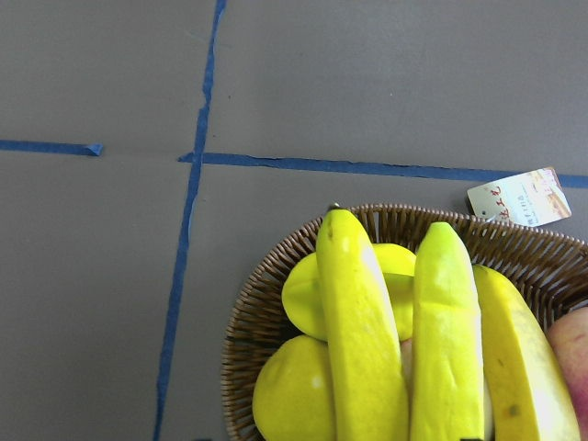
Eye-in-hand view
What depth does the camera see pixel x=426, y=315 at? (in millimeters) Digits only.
227
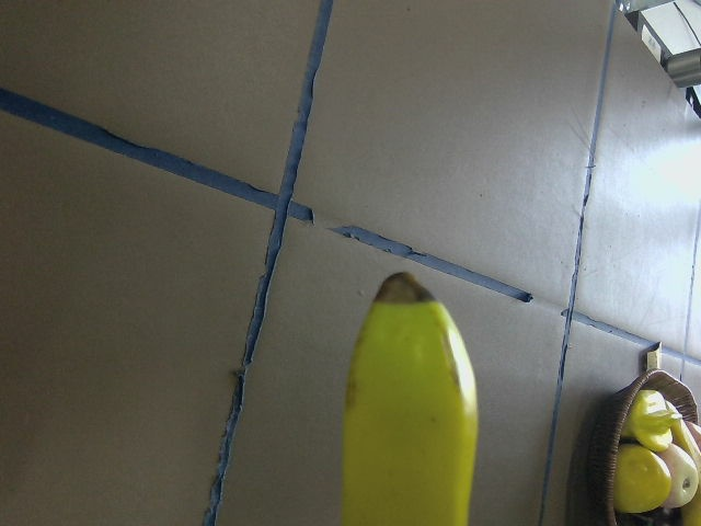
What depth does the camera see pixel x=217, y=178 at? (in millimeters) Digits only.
300
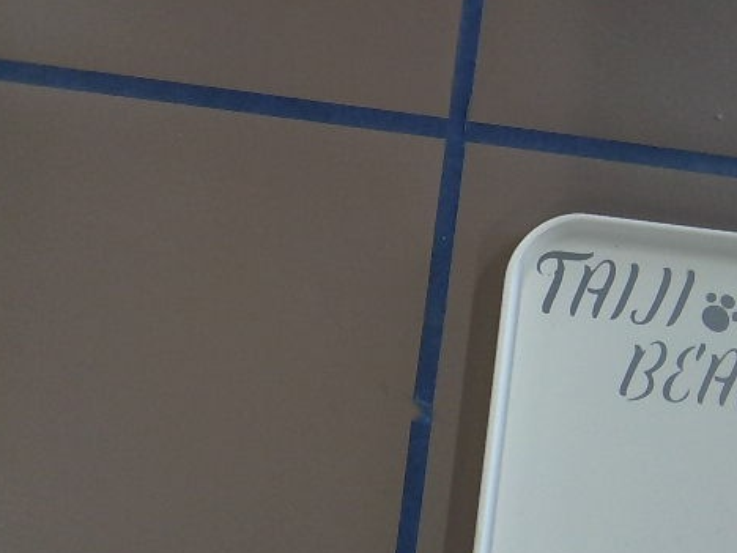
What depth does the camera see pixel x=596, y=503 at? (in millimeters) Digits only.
357
